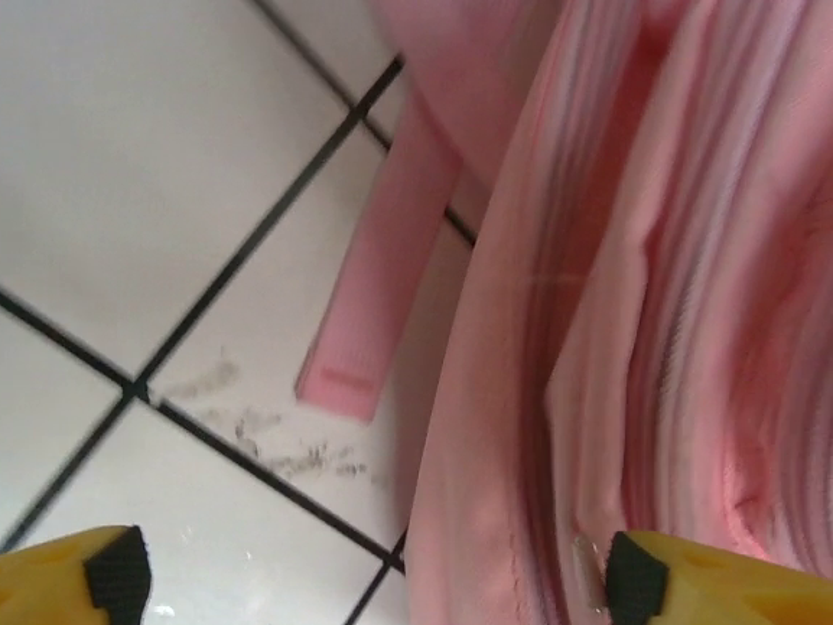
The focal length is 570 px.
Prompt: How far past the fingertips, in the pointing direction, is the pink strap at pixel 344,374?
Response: About 83mm

